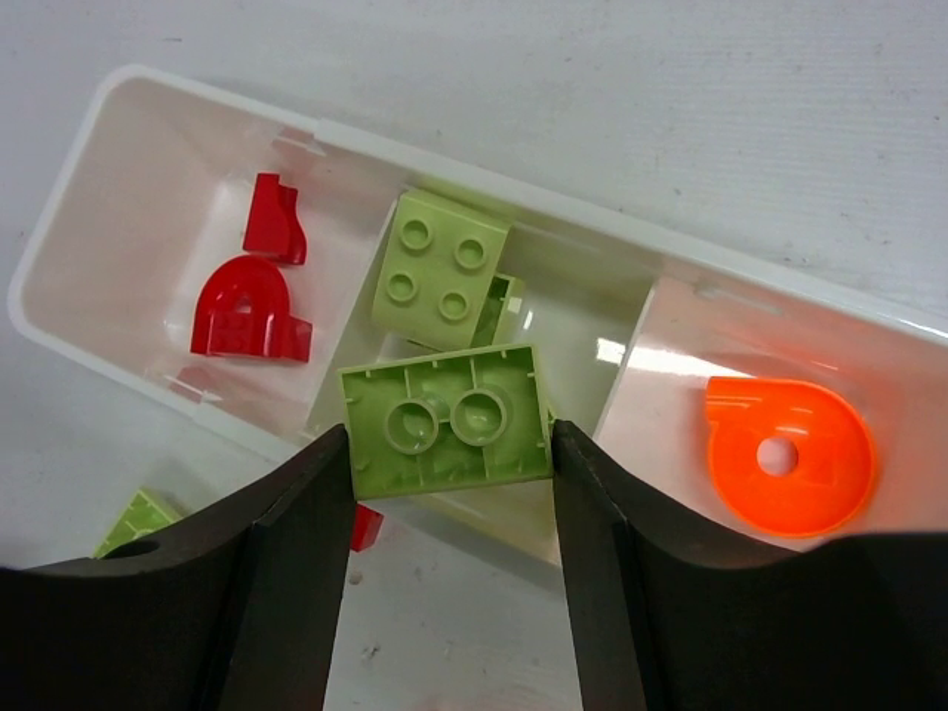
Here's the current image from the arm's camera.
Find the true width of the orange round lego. roughly 1.9 in
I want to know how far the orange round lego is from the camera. Roughly 7.0 in.
